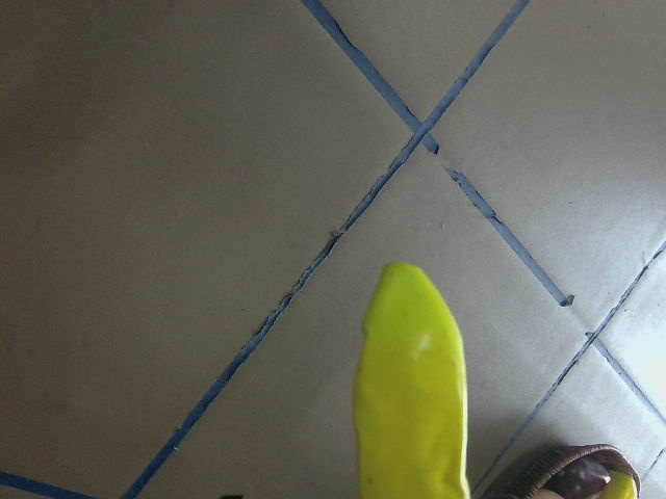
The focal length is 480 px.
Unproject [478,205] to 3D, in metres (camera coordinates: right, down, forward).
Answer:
(0.136, -0.044, 0.455)

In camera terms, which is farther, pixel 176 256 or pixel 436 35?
pixel 436 35

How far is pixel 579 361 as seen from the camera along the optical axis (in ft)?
2.031

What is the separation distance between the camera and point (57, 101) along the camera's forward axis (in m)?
0.282

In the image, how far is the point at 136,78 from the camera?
297mm

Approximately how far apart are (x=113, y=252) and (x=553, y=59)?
40.3cm

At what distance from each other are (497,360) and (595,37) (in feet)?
1.121

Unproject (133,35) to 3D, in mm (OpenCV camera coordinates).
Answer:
(-119, -129, 288)

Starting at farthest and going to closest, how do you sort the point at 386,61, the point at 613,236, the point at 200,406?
1. the point at 613,236
2. the point at 200,406
3. the point at 386,61

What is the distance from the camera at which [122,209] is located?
0.318 metres

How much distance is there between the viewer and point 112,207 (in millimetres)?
315

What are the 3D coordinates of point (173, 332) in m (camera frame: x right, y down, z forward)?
(-0.120, 0.060, 0.362)

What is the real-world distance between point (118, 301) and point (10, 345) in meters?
0.070

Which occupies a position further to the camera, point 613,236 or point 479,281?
point 613,236

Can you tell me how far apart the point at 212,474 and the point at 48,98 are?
324 millimetres

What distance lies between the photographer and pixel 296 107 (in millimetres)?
347

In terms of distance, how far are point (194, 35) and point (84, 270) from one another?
16.8cm

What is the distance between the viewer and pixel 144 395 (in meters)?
0.369

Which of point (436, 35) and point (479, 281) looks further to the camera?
point (479, 281)

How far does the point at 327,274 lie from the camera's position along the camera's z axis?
40.7 centimetres

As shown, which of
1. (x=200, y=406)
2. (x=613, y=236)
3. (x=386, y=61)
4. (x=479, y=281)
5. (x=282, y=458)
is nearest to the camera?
(x=386, y=61)

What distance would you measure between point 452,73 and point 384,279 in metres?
0.239

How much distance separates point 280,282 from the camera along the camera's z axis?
38.9cm
